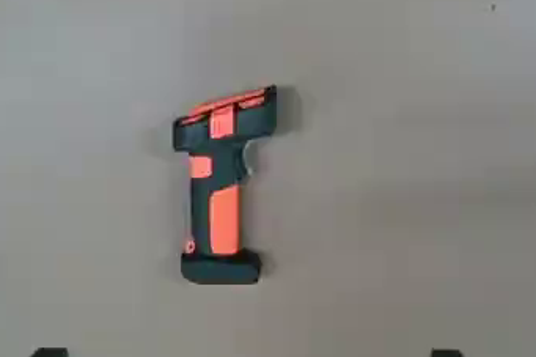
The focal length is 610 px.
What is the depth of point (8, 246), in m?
0.63
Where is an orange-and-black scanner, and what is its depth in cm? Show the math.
Location: (214, 132)
Edges: (224, 98), (224, 283)
Apparent size = 283 − 98 = 185 px
Real size ≈ 18.3 cm
Depth = focal length × real size ÷ apparent size = 610 × 18.3 ÷ 185 = 60.3 cm
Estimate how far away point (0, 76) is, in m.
0.60
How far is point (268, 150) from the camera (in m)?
0.61
